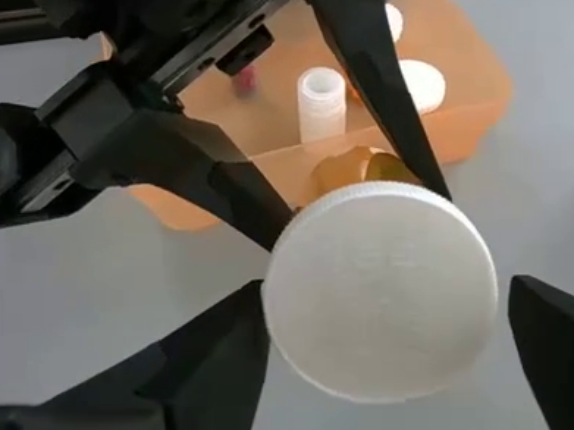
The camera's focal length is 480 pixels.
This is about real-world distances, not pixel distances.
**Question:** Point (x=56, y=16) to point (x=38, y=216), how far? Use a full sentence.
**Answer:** Measured in 3D, the distance from point (x=56, y=16) to point (x=38, y=216) is 67 mm.

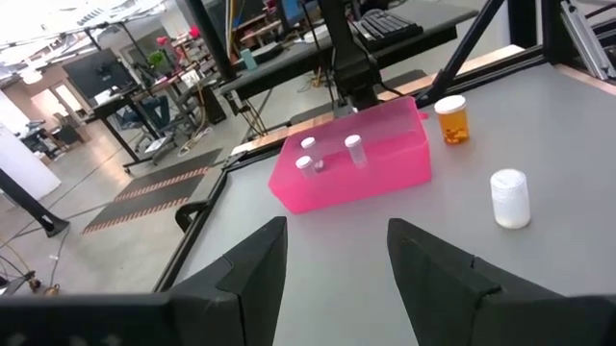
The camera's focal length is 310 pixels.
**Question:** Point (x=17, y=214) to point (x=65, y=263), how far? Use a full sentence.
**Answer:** Measured in 3D, the distance from point (x=17, y=214) to point (x=65, y=263) is 2115 mm.

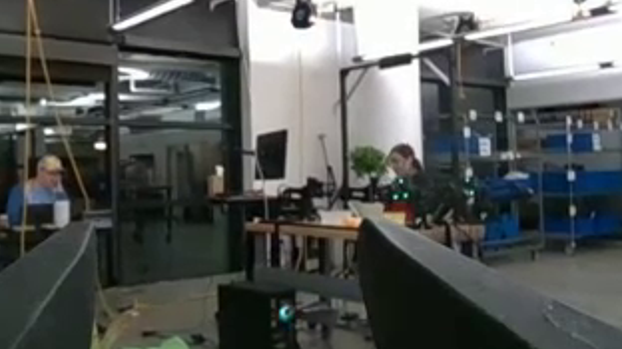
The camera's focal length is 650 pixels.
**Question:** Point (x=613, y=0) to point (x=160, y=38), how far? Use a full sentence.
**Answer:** Measured in 3D, the distance from point (x=613, y=0) to point (x=160, y=38) is 3251 mm.

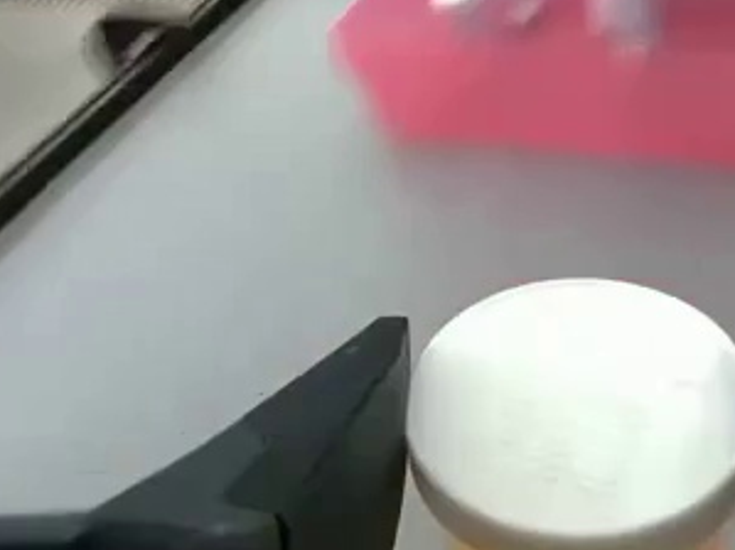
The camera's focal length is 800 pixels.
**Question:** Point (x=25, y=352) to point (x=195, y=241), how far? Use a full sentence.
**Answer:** Measured in 3D, the distance from point (x=25, y=352) to point (x=195, y=241) is 91 mm.

